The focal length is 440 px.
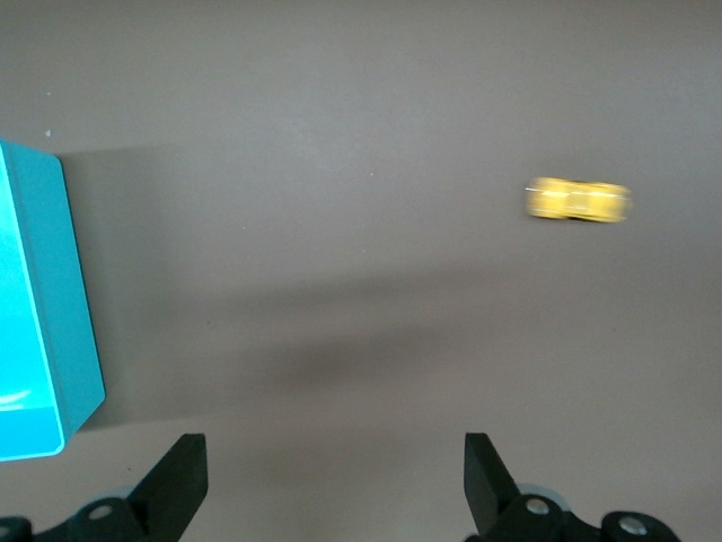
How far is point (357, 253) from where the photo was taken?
0.536 m

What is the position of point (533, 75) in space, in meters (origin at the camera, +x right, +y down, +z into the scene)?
(0.198, -0.236, 0.510)

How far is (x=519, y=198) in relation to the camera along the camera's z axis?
536 millimetres

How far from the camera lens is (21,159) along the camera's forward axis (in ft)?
1.401

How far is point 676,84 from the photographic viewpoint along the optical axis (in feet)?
1.714

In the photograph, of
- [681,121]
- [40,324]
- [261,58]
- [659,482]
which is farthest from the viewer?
[659,482]

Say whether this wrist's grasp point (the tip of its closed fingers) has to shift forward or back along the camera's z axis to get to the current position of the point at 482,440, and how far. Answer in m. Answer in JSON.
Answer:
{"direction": "back", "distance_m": 0.023}

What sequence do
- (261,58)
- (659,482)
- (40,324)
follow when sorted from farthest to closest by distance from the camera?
(659,482), (261,58), (40,324)

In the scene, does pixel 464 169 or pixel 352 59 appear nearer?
pixel 352 59

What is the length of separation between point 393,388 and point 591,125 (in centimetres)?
40.9

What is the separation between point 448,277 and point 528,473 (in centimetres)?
30.9

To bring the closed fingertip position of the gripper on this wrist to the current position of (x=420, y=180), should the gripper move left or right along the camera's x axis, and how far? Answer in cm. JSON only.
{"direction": "right", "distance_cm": 7.7}

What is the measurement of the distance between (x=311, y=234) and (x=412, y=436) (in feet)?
0.986

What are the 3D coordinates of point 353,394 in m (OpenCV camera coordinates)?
(-0.014, 0.155, 0.570)

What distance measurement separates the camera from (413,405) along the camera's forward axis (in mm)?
578

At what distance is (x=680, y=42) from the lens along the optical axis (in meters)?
0.514

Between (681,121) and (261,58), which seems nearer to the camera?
(261,58)

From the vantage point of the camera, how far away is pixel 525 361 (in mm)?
577

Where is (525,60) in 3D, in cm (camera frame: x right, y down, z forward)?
(18.7, -25.1, 50.6)

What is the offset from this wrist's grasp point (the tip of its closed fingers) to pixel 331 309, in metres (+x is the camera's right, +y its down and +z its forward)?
(-0.031, -0.020, 0.382)

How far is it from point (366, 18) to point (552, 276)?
0.381 m

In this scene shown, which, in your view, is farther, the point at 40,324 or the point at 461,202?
the point at 461,202

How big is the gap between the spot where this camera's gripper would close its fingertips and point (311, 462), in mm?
463

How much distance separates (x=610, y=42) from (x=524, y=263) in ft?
0.907

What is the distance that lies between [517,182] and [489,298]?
0.485ft

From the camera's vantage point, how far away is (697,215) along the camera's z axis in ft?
1.822

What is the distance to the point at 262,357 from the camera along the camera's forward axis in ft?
1.813
